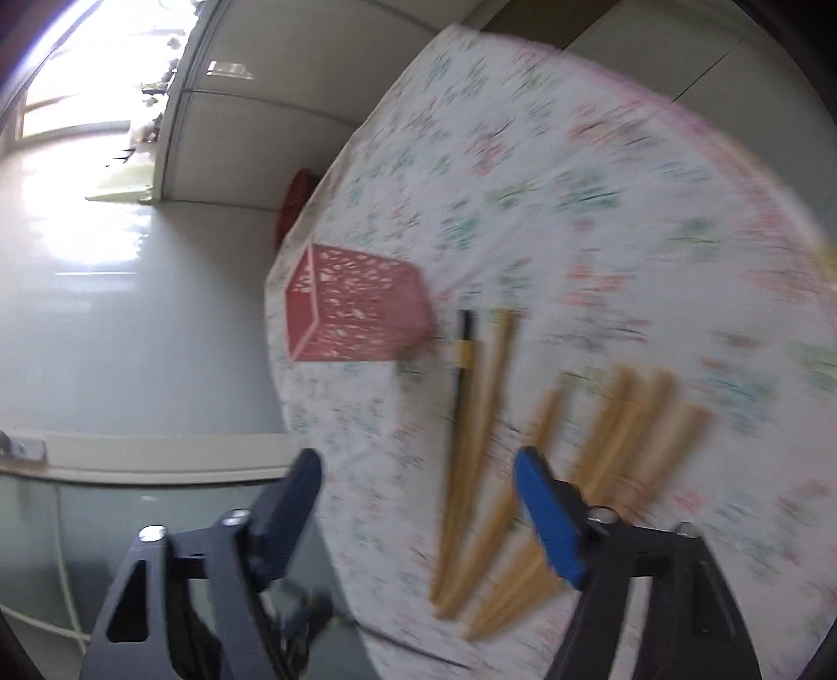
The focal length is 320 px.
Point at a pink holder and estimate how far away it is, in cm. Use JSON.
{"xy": [356, 309], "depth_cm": 21.1}
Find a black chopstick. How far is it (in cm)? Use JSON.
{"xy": [463, 377], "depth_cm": 23.2}
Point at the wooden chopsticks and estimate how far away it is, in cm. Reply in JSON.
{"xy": [618, 419], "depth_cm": 14.2}
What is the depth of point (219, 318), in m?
0.669
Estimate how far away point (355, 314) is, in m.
0.210
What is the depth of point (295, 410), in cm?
52.4
